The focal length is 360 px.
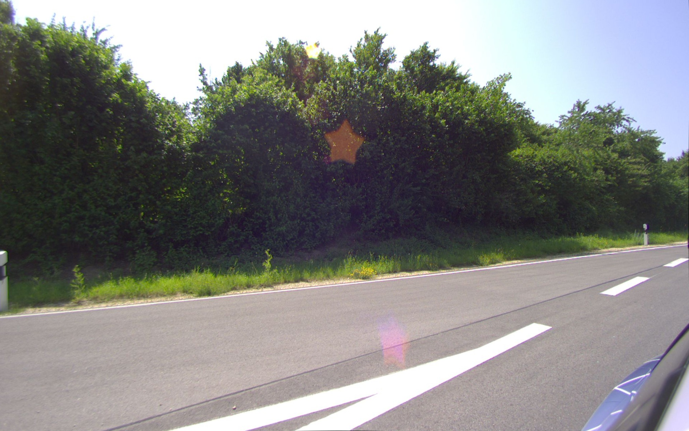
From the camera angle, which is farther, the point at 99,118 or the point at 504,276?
the point at 99,118

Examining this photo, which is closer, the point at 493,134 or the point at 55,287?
the point at 55,287

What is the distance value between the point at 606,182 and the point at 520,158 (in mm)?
8251

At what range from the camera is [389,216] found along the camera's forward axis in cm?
1649

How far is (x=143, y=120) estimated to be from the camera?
35.7 feet

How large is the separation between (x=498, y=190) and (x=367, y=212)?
331 inches

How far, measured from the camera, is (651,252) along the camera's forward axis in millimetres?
13655

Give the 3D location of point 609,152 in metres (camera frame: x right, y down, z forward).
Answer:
(20.49, -4.35, 27.11)

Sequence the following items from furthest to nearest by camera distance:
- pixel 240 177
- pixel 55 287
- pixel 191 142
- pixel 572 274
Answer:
pixel 240 177 → pixel 191 142 → pixel 572 274 → pixel 55 287

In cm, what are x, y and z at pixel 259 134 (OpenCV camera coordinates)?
(-285, -265, 1274)

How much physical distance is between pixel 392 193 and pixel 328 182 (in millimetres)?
3459

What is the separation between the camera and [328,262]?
11.6 metres

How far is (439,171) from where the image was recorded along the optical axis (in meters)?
16.6

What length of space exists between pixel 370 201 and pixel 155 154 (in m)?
8.21

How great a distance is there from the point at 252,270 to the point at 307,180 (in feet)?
16.4

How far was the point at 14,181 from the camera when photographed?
997 centimetres

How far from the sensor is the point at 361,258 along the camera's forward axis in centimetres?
1164

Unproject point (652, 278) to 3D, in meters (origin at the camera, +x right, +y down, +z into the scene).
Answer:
(7.43, 1.52, 8.45)

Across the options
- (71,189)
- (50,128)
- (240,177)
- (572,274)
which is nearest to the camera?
(572,274)

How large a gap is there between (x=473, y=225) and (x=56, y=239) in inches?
686

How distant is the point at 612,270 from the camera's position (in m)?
9.51

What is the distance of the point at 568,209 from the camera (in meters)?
22.3
